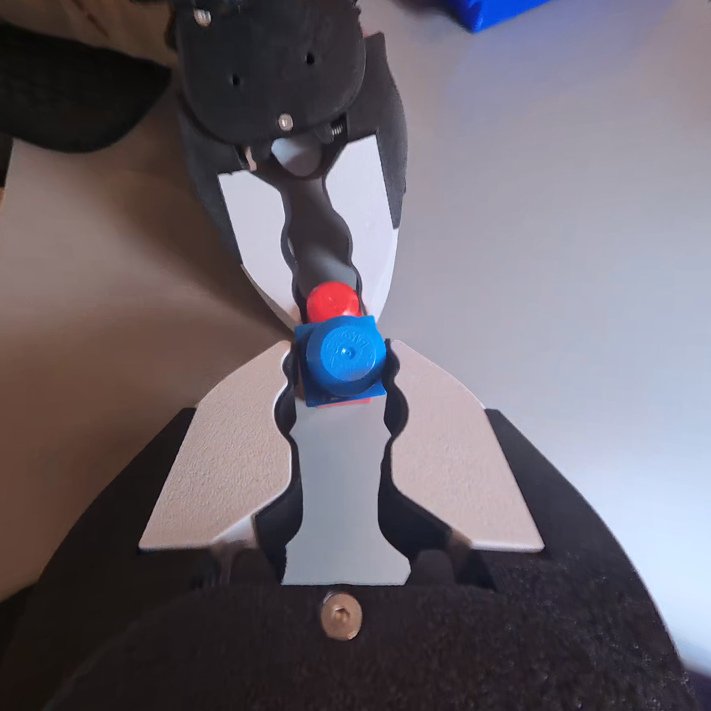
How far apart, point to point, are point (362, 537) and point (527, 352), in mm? 143 mm
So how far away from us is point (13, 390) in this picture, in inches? 8.0 in
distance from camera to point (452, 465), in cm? 7.8 cm
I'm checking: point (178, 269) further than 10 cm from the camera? yes
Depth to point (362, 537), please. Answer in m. 0.183 m
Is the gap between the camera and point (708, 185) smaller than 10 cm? no
